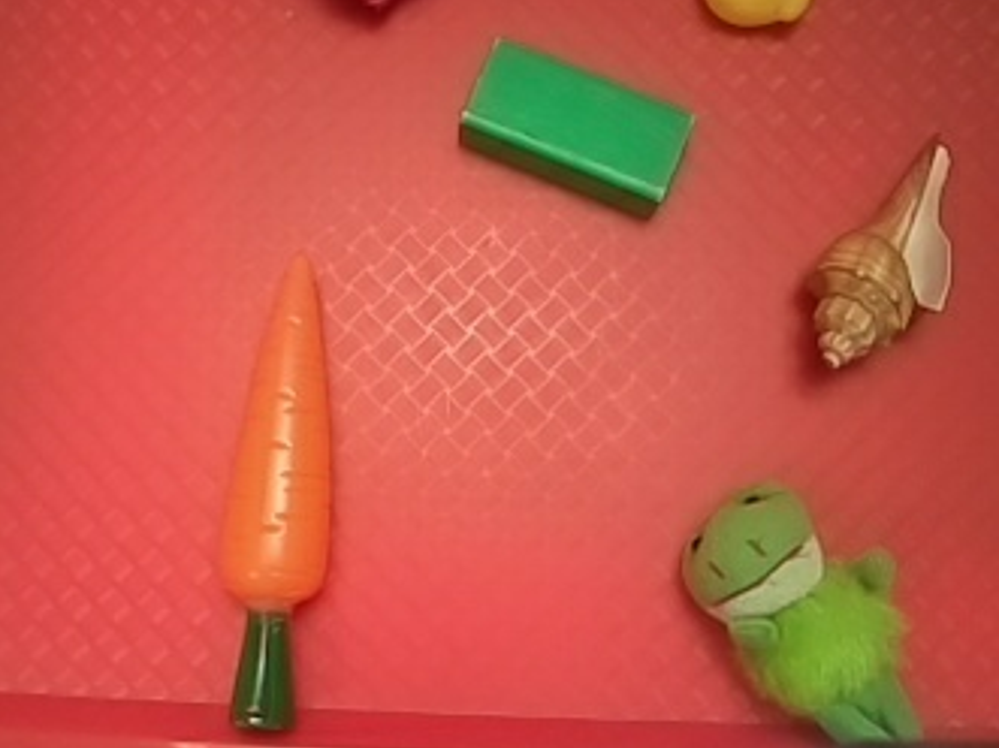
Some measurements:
Counting sideways only, which of the seashell or the orange carrot sits farther from the right side of the frame?
Answer:
the orange carrot
Name the side of the lime plush frog where the green block near (x=577, y=122) isn't, left or right.
Answer:
right
Which is safer from a crop that removes the bottom part of the photo, the orange carrot or the green block near (x=577, y=122)?
Answer:
the green block
Reading the objects left to right like words in a sentence, does the orange carrot come after or before the green block near (x=577, y=122)?
Answer:
before
